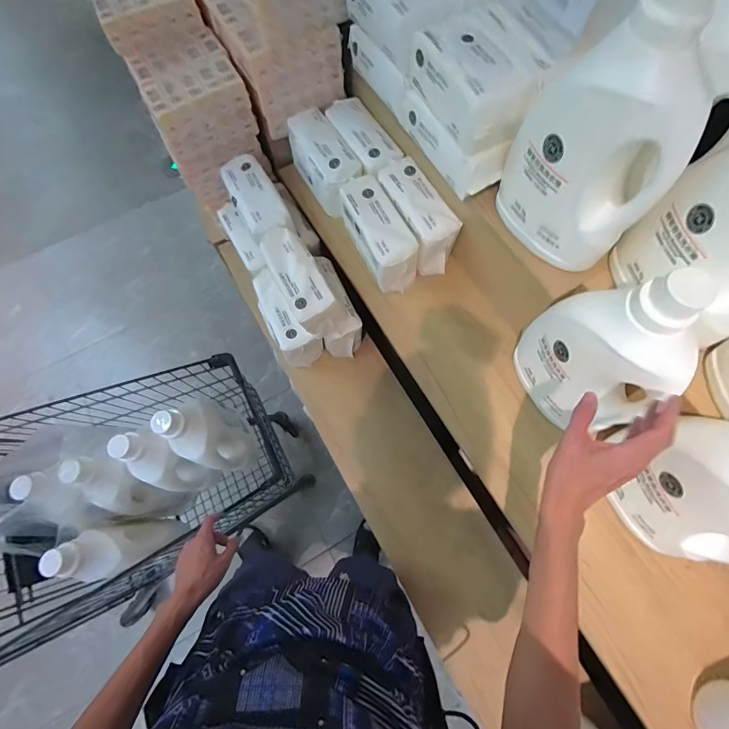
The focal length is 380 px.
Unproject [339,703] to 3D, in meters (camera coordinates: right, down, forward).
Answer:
(-0.021, 0.285, 0.317)

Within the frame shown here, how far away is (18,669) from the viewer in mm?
1266

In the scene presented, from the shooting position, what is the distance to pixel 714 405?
0.498 metres

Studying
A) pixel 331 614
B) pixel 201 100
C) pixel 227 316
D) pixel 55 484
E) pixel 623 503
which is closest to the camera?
pixel 331 614

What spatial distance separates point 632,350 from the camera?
43.7 centimetres

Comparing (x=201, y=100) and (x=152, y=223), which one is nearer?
(x=201, y=100)

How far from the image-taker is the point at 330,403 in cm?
80.5

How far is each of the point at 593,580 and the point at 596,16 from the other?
0.780m

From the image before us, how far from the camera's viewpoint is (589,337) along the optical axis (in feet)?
1.546

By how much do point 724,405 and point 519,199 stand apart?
15.04 inches

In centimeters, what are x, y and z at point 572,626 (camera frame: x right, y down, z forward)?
(20.2, 25.5, 36.8)

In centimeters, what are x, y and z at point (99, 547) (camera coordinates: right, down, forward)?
(-52.1, 36.0, 74.4)

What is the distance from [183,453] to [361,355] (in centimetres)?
42.7

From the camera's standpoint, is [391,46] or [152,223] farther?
[152,223]

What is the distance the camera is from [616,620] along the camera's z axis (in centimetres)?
56.2

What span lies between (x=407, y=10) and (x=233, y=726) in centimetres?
84.1

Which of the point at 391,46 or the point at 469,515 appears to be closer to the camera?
the point at 391,46

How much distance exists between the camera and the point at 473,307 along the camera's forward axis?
2.337 feet

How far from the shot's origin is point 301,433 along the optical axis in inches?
58.33

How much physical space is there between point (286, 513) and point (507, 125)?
129.4 cm

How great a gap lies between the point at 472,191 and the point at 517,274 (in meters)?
0.150

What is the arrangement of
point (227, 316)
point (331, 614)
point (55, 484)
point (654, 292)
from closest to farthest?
point (654, 292) → point (331, 614) → point (55, 484) → point (227, 316)

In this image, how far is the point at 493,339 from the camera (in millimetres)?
691
